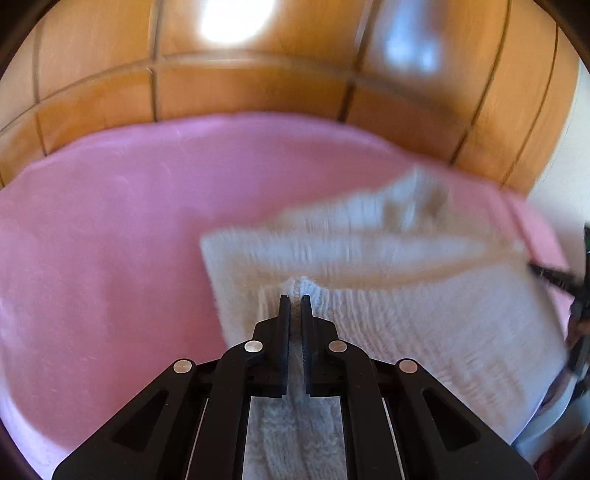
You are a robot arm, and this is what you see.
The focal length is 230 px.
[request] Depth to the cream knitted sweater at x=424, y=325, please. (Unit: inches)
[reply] The camera is 5.8 inches from the cream knitted sweater at x=424, y=325.
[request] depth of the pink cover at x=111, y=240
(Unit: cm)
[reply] Depth: 15.6 centimeters.
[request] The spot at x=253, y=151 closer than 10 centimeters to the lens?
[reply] no
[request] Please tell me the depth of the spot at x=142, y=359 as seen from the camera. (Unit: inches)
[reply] Somewhere near 4.2 inches.
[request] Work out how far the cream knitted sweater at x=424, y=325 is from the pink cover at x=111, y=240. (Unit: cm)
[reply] They're about 27.8 centimeters apart.
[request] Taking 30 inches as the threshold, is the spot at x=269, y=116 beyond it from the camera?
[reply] no
